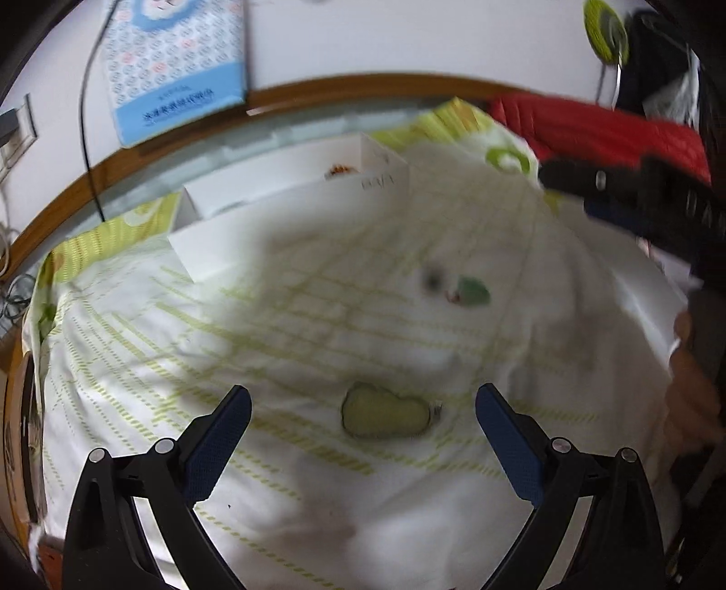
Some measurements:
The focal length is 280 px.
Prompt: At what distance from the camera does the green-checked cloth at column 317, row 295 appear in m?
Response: Roughly 0.171 m

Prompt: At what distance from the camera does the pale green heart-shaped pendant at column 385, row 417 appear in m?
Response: Roughly 0.124 m

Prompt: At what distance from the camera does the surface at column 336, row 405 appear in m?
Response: Roughly 0.129 m

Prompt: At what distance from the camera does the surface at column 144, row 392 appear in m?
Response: Roughly 0.129 m

